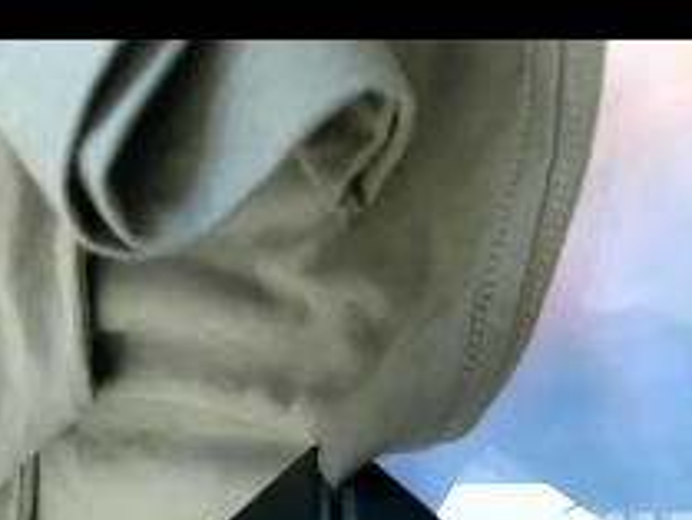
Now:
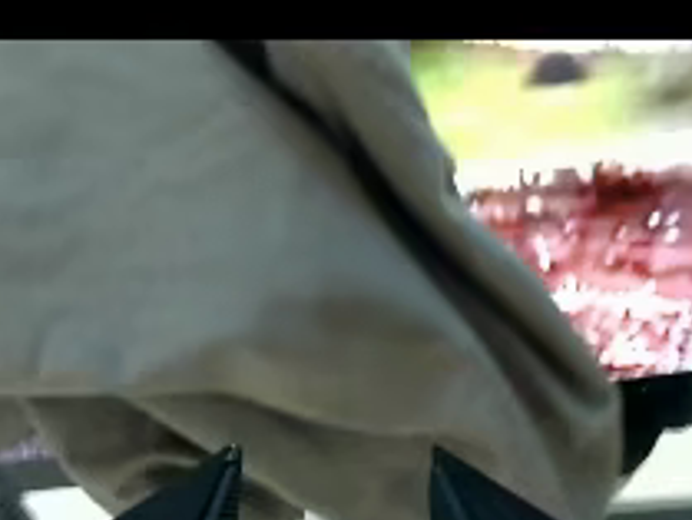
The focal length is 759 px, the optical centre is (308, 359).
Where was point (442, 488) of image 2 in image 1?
on the gripper
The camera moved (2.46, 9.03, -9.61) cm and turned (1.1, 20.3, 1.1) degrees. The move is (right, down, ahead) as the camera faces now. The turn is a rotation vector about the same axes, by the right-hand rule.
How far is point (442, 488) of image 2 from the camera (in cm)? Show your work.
In image 1: it moves with the camera, so can't triangulate
Depth ≈ 14.8 cm
